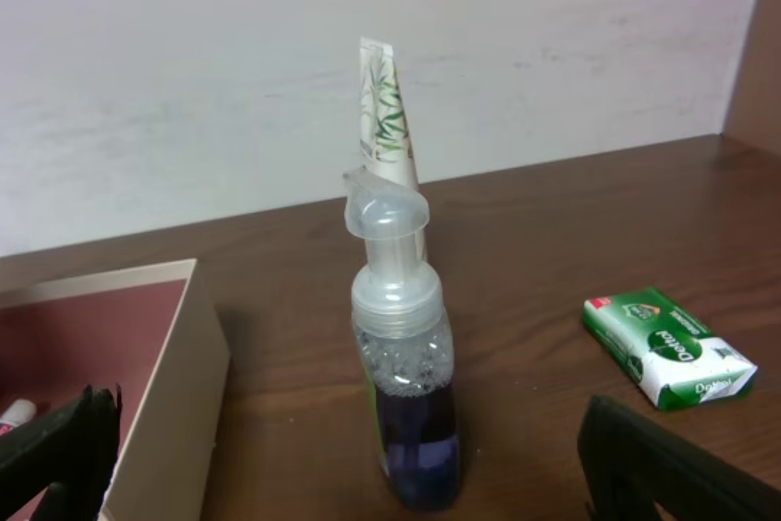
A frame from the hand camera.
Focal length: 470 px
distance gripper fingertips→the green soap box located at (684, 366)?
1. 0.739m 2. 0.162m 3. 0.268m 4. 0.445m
3
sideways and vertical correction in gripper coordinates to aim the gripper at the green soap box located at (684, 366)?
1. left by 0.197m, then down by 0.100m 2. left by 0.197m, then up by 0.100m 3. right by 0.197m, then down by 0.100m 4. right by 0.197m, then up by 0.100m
3
